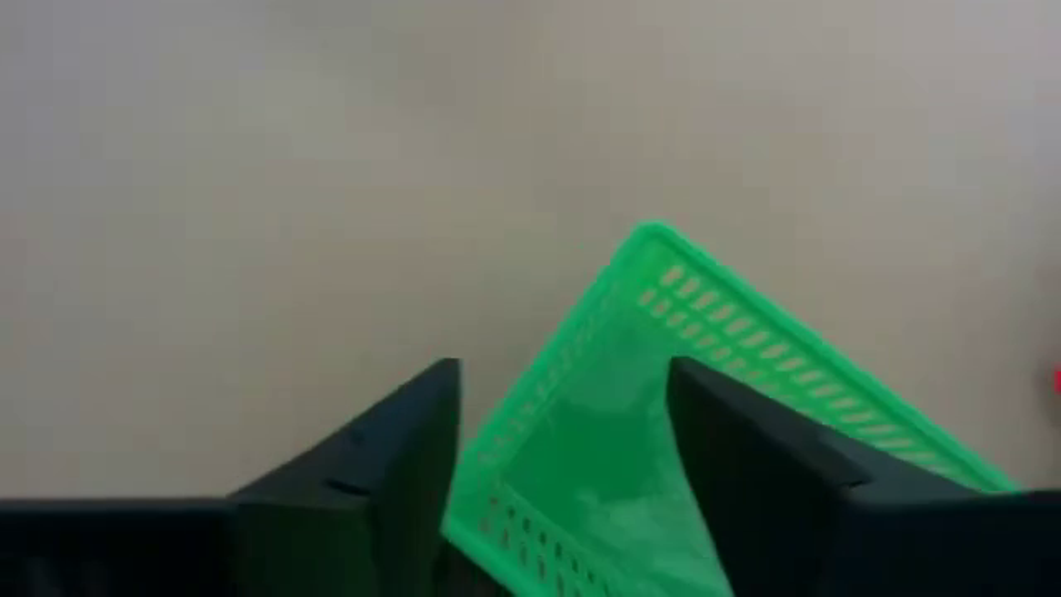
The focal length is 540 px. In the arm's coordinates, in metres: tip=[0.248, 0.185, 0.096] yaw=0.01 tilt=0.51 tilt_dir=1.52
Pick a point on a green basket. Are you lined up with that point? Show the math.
Green basket: pixel (572, 516)
Where the gripper would land: (546, 386)
Offset right in the image ~ 0.010 m
Offset up in the image ~ -0.050 m
Image right, in the arm's axes = (cos(yaw), sin(yaw)) = (cos(0.01), sin(0.01)) = (1.000, 0.010)
Image up, in the arm's axes = (-sin(yaw), cos(yaw)) = (-0.010, 1.000)
Move = offset right * image right + offset up * image up = 0.010 * (1.000, 0.010) + (-0.050) * (-0.010, 1.000) = (0.011, -0.050) m
Goal = tip + move = (0.248, 0.185) + (0.011, -0.050) = (0.259, 0.135) m
Distance to move = sqrt(0.011**2 + (-0.050)**2) = 0.051 m
Lined up (within 0.02 m)? 0.051 >= 0.02, so no
